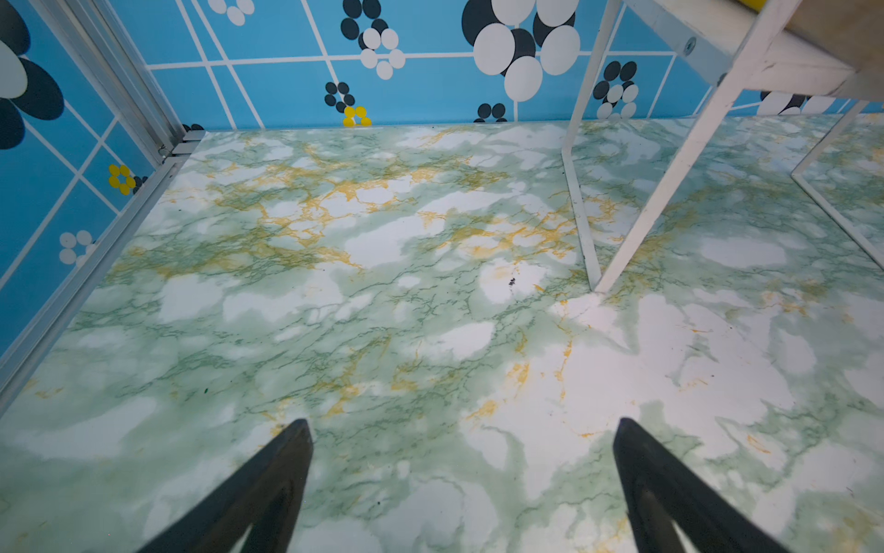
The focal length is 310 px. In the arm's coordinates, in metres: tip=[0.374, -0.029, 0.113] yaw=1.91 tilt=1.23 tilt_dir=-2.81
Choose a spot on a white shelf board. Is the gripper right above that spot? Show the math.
White shelf board: pixel (799, 70)
Going straight down, the gripper lands at: (451, 496)
Gap right in the picture ≈ 0.147 m
Gap up in the picture ≈ 0.119 m
Picture right, in the arm's axes = (cos(yaw), sin(yaw)) = (cos(1.91), sin(1.91)) = (-0.333, 0.943)
Picture up, in the arm's axes = (-sin(yaw), cos(yaw)) = (-0.943, -0.333)
Move = gap right · picture right + gap up · picture up = 0.147 · (-0.333, 0.943) + 0.119 · (-0.943, -0.333) = (-0.161, 0.099) m
New position = tip + move = (0.374, -0.029) + (-0.161, 0.099) = (0.213, 0.070) m
Length of the move = √((-0.161)² + 0.099²) = 0.189 m
Lined up (within 0.02 m)? 0.189 ≥ 0.02, so no
